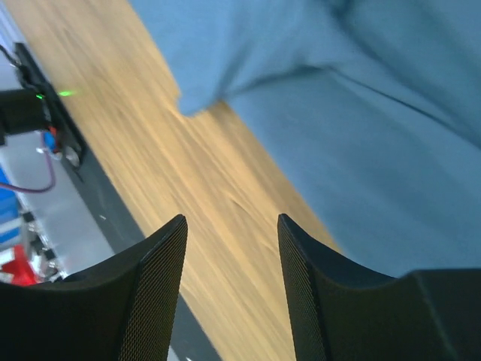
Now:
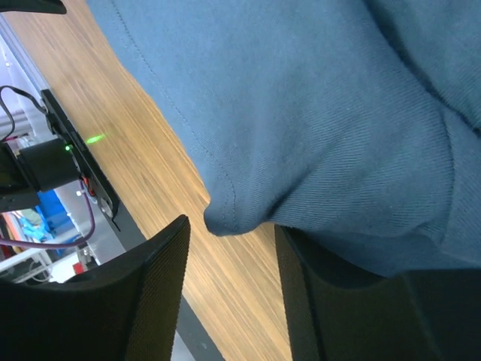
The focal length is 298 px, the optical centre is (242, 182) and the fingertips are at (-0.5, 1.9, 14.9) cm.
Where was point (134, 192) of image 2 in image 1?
[105, 131]
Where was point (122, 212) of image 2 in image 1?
[88, 160]
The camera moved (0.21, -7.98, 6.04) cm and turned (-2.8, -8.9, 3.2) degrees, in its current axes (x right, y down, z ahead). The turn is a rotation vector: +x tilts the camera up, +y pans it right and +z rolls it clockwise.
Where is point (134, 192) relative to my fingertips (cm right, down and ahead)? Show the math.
Same point in image 1: (105, 131)
Lens distortion: small
With the camera's turn undone = (105, 131) rotated by (2.8, 8.9, -3.2) degrees = (154, 125)
Shift in y = 125 − 192 = -67 px
Pixels from centre = 125 − 182 = -57 px
Depth = (focal length × move down − pixels from centre × move ahead) ÷ shift = (298 × (-7.98) − (-57) × 6.04) ÷ (-67) = (-2378.04 − (-344.28)) ÷ (-67) = -2033.76 ÷ (-67) = 30.4 cm
Right of the camera = (x − centre x) × depth ÷ focal length = (134 − 242) × 30.4 ÷ 298 = -11.0 cm
Down from the camera = (y − centre y) × depth ÷ focal length = (192 − 182) × 30.4 ÷ 298 = 1.0 cm
Offset = (right, down, depth) − fingertips = (-11.0, 1.0, 30.4) − (-0.5, 1.9, 14.9) = (-10.5, -0.9, 15.5) cm
Between the fingers? no
